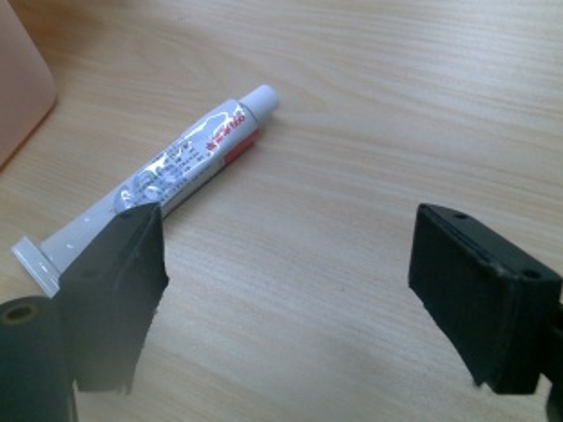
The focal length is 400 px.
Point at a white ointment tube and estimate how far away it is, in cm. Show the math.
Pixel: (223, 134)
Endpoints: (30, 272), (277, 98)
Span in the image = sqrt((277 - 30)^2 + (272 - 98)^2) = 302 px
Actual span: about 13.2 cm
Depth = focal length * actual span / span in the image = 400 * 13.2 / 302 = 17.5 cm
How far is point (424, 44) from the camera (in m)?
0.211
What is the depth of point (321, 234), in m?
0.163
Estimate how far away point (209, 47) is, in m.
0.223
